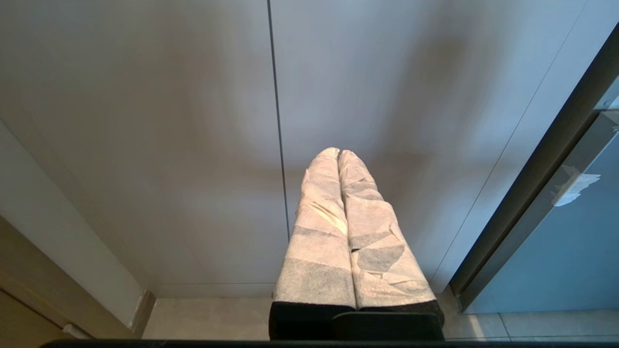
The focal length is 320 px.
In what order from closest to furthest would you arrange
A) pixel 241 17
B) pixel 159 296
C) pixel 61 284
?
pixel 241 17
pixel 61 284
pixel 159 296

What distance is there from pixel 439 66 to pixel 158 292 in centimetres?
105.4

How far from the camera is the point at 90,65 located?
0.478m

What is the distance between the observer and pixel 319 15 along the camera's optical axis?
443 millimetres

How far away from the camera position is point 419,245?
883mm

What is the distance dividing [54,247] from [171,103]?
41.8 cm

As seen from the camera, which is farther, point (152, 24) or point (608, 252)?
point (608, 252)

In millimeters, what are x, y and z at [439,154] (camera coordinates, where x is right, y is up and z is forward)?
(270, 49, 639)

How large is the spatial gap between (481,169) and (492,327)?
0.657 meters

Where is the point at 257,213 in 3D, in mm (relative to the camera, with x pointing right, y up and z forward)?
(-121, -86, 756)

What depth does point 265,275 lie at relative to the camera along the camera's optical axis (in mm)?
978

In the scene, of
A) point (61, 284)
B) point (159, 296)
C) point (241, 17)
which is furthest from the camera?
point (159, 296)

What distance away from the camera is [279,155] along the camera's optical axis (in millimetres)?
627

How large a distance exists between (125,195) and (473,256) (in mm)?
958

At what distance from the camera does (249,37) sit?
18.10 inches

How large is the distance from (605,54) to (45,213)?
106.5 centimetres

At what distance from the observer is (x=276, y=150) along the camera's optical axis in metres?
0.616

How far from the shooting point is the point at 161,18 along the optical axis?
1.427 feet

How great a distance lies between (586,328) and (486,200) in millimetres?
700

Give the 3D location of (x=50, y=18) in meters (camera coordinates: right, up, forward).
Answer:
(-0.354, 0.221, 0.430)

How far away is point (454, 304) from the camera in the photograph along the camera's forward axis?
1070 mm

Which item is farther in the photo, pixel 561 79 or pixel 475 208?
pixel 475 208

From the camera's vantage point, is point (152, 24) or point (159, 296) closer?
point (152, 24)
